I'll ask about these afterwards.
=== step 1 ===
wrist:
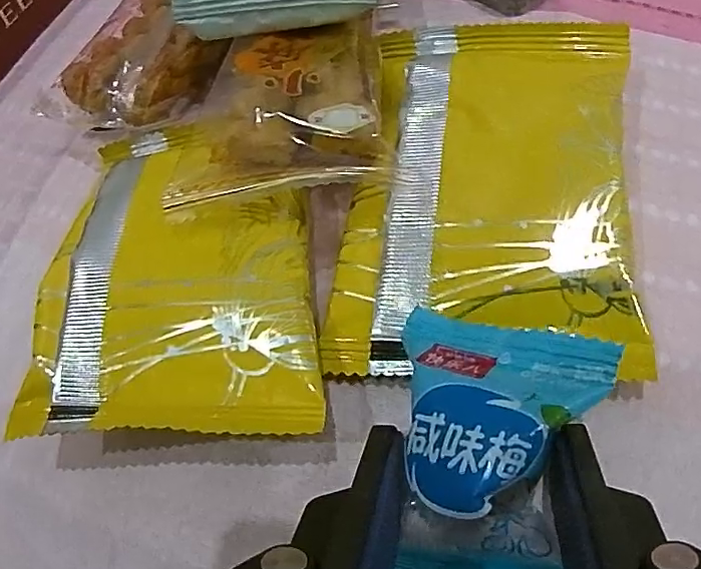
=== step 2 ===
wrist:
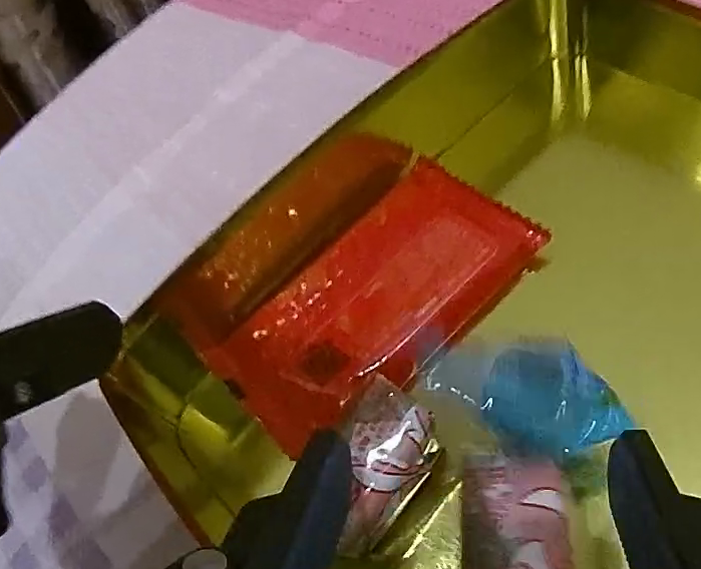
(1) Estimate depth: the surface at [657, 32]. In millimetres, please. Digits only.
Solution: 207
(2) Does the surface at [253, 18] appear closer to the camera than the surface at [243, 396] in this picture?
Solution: no
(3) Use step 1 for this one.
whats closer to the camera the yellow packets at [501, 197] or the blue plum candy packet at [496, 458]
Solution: blue plum candy packet
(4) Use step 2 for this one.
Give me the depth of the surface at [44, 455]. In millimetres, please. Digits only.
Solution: 227
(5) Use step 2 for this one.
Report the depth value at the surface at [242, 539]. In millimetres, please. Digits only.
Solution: 89
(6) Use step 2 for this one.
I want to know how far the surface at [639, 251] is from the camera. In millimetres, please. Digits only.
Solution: 193
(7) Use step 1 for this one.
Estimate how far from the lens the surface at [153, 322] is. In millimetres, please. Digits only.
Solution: 130
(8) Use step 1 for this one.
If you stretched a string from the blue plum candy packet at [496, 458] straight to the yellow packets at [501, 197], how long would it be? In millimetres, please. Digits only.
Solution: 59
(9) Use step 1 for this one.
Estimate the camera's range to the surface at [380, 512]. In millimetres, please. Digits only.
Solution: 92
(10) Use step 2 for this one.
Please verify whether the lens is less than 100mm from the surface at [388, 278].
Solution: no
